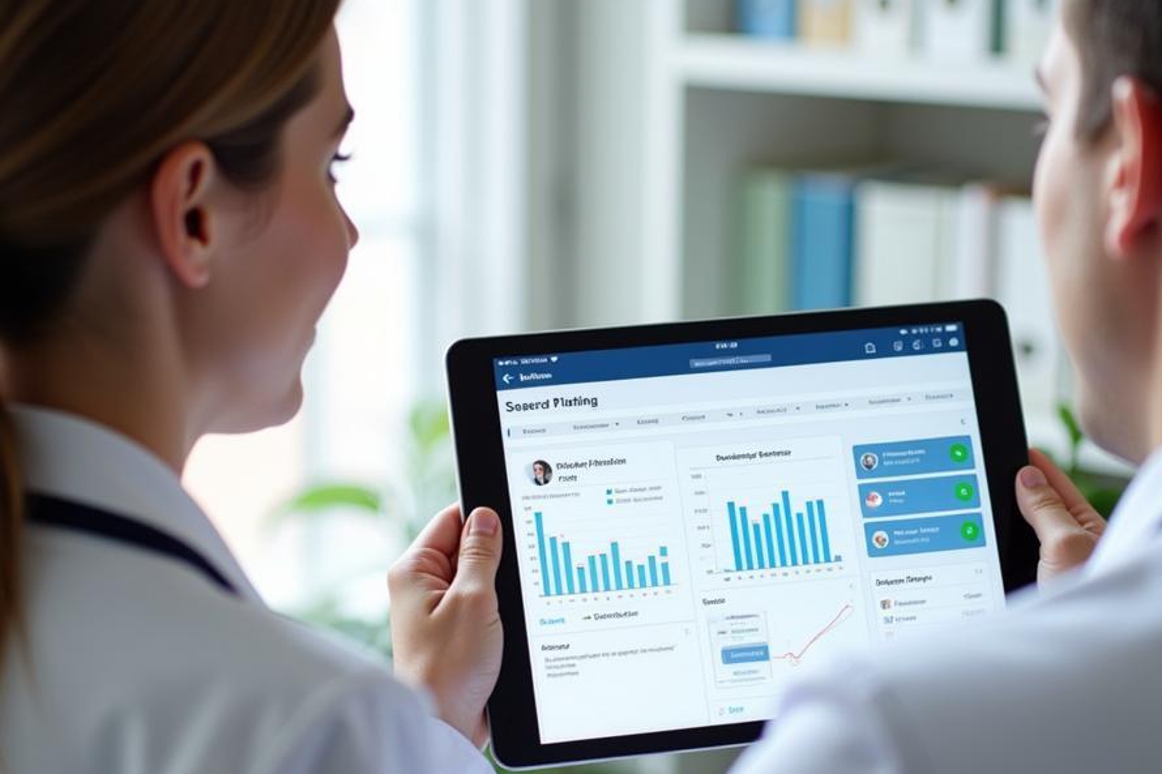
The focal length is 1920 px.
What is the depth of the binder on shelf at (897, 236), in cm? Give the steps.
Edge pixels: (899, 183), (899, 304)
Physical size ≈ 16.0 cm
Apparent size = 304 - 183 = 121 px
Depth = focal length × physical size / apparent size = 1920 × 16.0 / 121 = 253.9 cm
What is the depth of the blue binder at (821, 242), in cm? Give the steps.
Edge pixels: (822, 175), (820, 309)
Physical size ≈ 18.3 cm
Apparent size = √((822 - 820)² + (309 - 175)²) = 134 px
Depth = focal length × physical size / apparent size = 1920 × 18.3 / 134 = 262.2 cm
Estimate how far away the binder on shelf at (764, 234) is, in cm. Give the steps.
Edge pixels: (765, 172), (762, 314)
Physical size ≈ 19.8 cm
Apparent size = √((765 - 762)² + (314 - 172)²) = 142 px
Depth = focal length × physical size / apparent size = 1920 × 19.8 / 142 = 267.7 cm
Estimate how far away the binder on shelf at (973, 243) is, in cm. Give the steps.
Edge pixels: (978, 186), (974, 299)
Physical size ≈ 14.3 cm
Apparent size = √((978 - 974)² + (299 - 186)²) = 113 px
Depth = focal length × physical size / apparent size = 1920 × 14.3 / 113 = 243.0 cm
